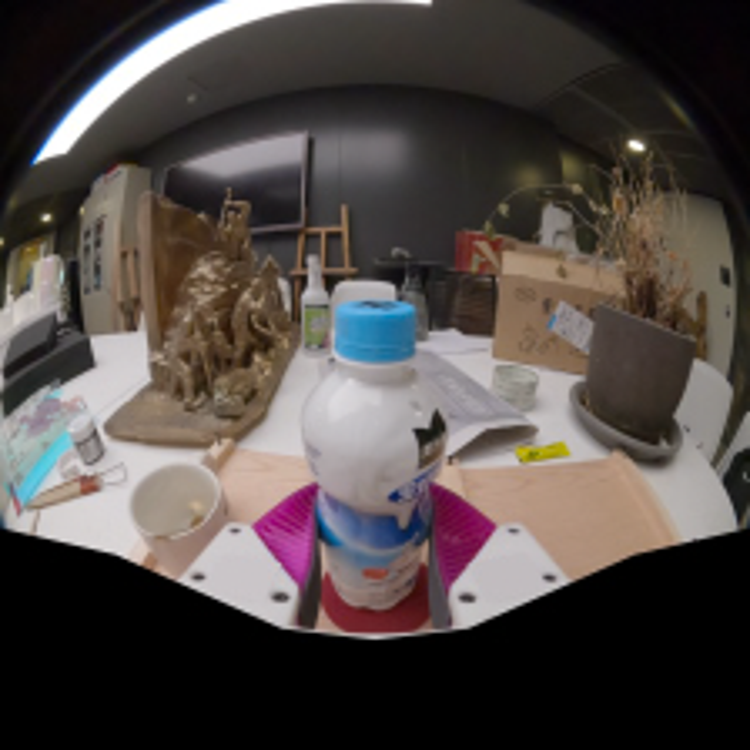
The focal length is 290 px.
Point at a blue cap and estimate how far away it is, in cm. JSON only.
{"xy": [369, 333], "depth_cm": 8.9}
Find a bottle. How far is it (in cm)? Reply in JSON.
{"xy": [373, 440], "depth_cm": 8.8}
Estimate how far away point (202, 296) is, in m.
0.45
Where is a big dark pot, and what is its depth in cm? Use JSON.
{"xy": [624, 356], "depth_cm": 29.7}
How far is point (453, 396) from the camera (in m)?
0.46
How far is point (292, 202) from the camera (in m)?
2.00
